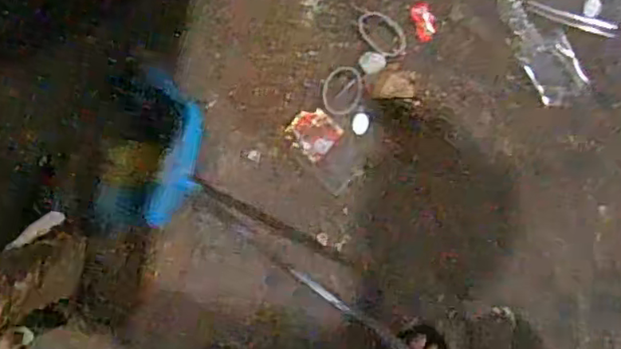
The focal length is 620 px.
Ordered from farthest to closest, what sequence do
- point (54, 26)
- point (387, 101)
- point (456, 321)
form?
point (387, 101) > point (456, 321) > point (54, 26)

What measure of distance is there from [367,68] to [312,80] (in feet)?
0.355

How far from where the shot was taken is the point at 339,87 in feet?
3.952

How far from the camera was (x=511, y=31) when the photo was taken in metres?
1.262

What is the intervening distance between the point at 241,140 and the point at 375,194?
27.8cm

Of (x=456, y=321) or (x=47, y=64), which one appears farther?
(x=456, y=321)

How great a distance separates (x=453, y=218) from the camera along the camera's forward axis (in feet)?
3.781

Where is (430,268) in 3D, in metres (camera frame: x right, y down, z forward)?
(0.215, 0.170, 1.127)

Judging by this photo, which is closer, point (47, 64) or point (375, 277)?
point (47, 64)

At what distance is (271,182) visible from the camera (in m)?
1.185

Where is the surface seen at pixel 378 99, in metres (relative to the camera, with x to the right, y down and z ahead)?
(0.129, -0.143, 1.195)

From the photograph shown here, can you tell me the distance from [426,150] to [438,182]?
0.066 m

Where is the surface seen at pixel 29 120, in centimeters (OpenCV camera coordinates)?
(-41.3, -7.9, 89.3)

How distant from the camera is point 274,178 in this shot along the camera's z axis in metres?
1.186

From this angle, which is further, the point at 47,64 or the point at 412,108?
the point at 412,108

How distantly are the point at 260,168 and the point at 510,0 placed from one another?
1.967ft

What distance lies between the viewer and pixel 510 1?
49.24 inches

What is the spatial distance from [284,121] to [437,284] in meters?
0.413

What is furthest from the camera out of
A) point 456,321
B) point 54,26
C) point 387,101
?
point 387,101

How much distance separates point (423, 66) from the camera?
1233 millimetres

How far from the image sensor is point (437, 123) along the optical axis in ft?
3.870

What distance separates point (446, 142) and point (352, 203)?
21.1 cm

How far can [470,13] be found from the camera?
4.075 feet
